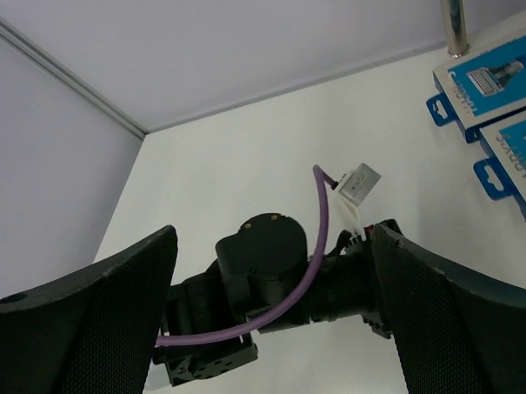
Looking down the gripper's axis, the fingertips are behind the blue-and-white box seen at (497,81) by 27 centimeters.
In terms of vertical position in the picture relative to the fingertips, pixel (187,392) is further down.
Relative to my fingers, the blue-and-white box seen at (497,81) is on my right.
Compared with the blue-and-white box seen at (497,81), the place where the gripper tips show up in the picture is lower.
